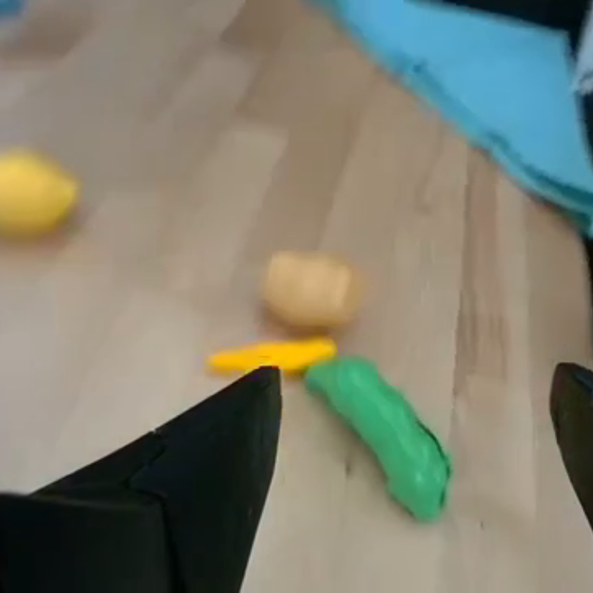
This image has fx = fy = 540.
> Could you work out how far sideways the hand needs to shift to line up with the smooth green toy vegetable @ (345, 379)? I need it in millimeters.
I'd say 16 mm left.
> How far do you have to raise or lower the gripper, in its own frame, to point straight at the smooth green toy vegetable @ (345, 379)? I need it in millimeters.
Move 70 mm down.
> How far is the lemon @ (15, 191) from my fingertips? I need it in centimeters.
My estimate: 26.6 cm.
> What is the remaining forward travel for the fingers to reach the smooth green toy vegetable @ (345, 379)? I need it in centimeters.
13.8 cm more.
